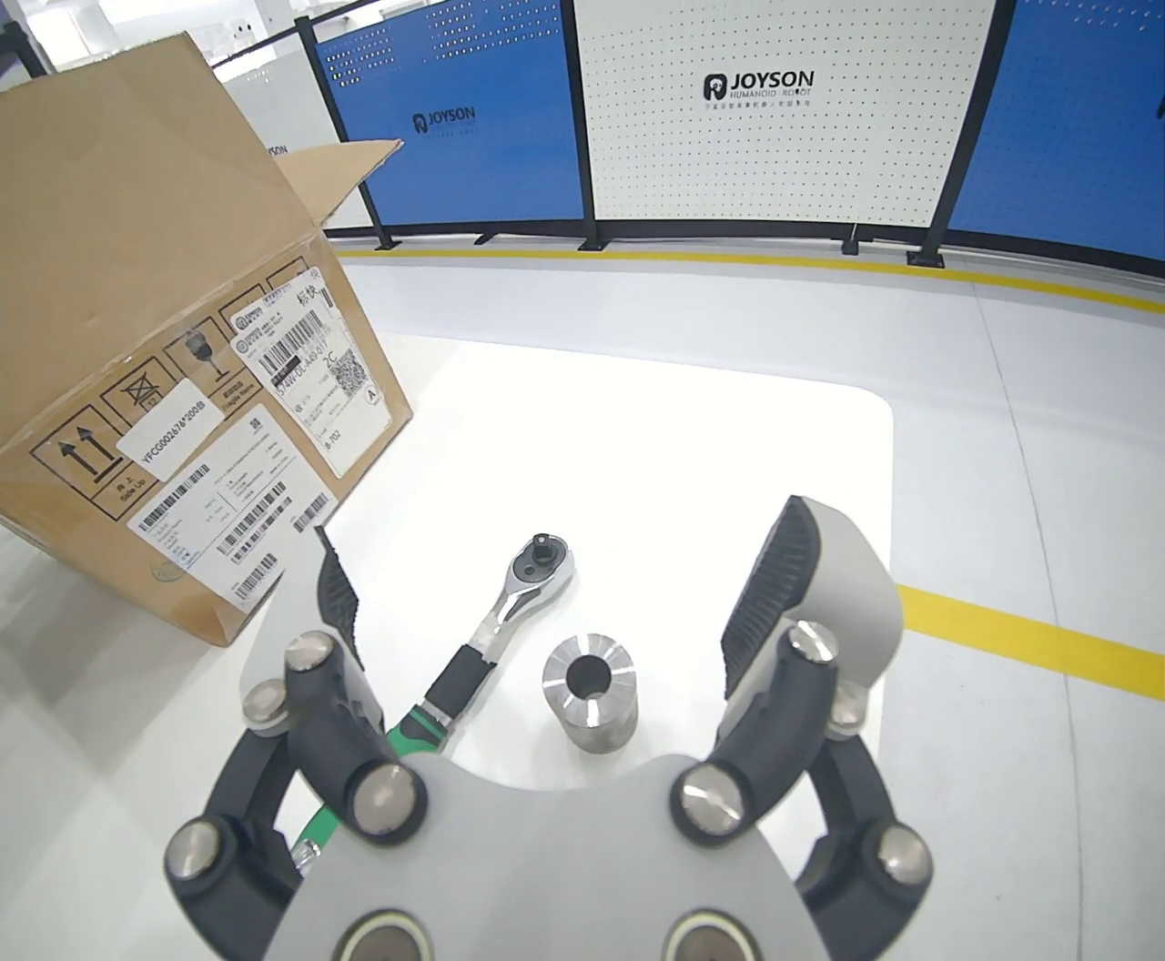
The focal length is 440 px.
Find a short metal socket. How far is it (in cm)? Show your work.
Pixel: (589, 693)
Edges: (544, 695), (637, 691)
Size in pixels = sqrt((637 - 544)**2 + (695 - 691)**2) = 93 px
True size ~ 3.7 cm
Distance from the camera = focal length * true size / size in pixels = 440 * 3.7 / 93 = 17.5 cm
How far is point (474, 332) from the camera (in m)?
1.86
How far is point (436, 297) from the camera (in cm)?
215.0
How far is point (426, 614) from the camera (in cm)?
26.8
